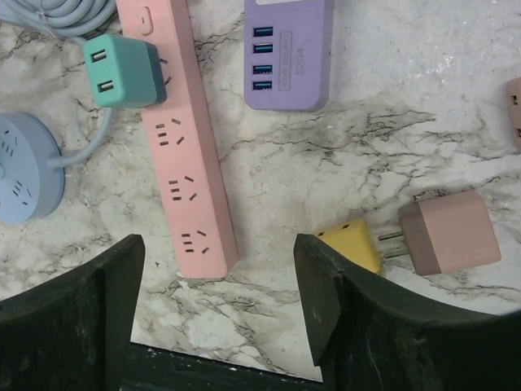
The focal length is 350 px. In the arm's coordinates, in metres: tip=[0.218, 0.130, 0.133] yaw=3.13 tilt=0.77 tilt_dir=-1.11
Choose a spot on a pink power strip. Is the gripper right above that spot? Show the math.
Pink power strip: at (181, 147)
Spot straight below the gripper: (293, 190)
Error right in the picture ≈ -0.075 m
Error up in the picture ≈ 0.032 m
Picture right, in the arm's axes = (cos(yaw), sin(yaw)) = (cos(3.13), sin(3.13)) = (-1.000, 0.012)
Picture up, in the arm's axes = (-sin(yaw), cos(yaw)) = (-0.012, -1.000)
Move = error right * picture right + error up * picture up = -0.075 * (-1.000, 0.012) + 0.032 * (-0.012, -1.000) = (0.075, -0.033) m
New position = tip + move = (0.218, 0.130) + (0.075, -0.033) = (0.293, 0.097) m
Distance to move = sqrt(0.075^2 + (-0.033)^2) = 0.082 m
Lined up (within 0.02 m)? 0.082 >= 0.02, so no
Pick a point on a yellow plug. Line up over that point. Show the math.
Yellow plug: at (352, 244)
Spot straight below the gripper: (293, 190)
Error right in the picture ≈ 0.046 m
Error up in the picture ≈ -0.028 m
Picture right, in the arm's axes = (cos(yaw), sin(yaw)) = (cos(3.13), sin(3.13)) = (-1.000, 0.012)
Picture up, in the arm's axes = (-sin(yaw), cos(yaw)) = (-0.012, -1.000)
Move = error right * picture right + error up * picture up = 0.046 * (-1.000, 0.012) + (-0.028) * (-0.012, -1.000) = (-0.046, 0.029) m
New position = tip + move = (0.218, 0.130) + (-0.046, 0.029) = (0.172, 0.159) m
Distance to move = sqrt((-0.046)^2 + 0.029^2) = 0.054 m
Lined up already (within 0.02 m)? 0.054 >= 0.02, so no
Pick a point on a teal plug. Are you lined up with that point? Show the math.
Teal plug: at (123, 69)
Spot straight below the gripper: (293, 190)
Error right in the picture ≈ -0.087 m
Error up in the picture ≈ 0.080 m
Picture right, in the arm's axes = (cos(yaw), sin(yaw)) = (cos(3.13), sin(3.13)) = (-1.000, 0.012)
Picture up, in the arm's axes = (-sin(yaw), cos(yaw)) = (-0.012, -1.000)
Move = error right * picture right + error up * picture up = -0.087 * (-1.000, 0.012) + 0.080 * (-0.012, -1.000) = (0.086, -0.081) m
New position = tip + move = (0.218, 0.130) + (0.086, -0.081) = (0.304, 0.049) m
Distance to move = sqrt(0.086^2 + (-0.081)^2) = 0.118 m
Lined up (within 0.02 m)? 0.118 >= 0.02, so no
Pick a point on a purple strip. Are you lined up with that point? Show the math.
Purple strip: at (287, 49)
Spot straight below the gripper: (293, 190)
Error right in the picture ≈ 0.003 m
Error up in the picture ≈ 0.091 m
Picture right, in the arm's axes = (cos(yaw), sin(yaw)) = (cos(3.13), sin(3.13)) = (-1.000, 0.012)
Picture up, in the arm's axes = (-sin(yaw), cos(yaw)) = (-0.012, -1.000)
Move = error right * picture right + error up * picture up = 0.003 * (-1.000, 0.012) + 0.091 * (-0.012, -1.000) = (-0.004, -0.091) m
New position = tip + move = (0.218, 0.130) + (-0.004, -0.091) = (0.214, 0.039) m
Distance to move = sqrt((-0.004)^2 + (-0.091)^2) = 0.091 m
Lined up (within 0.02 m)? 0.091 >= 0.02, so no
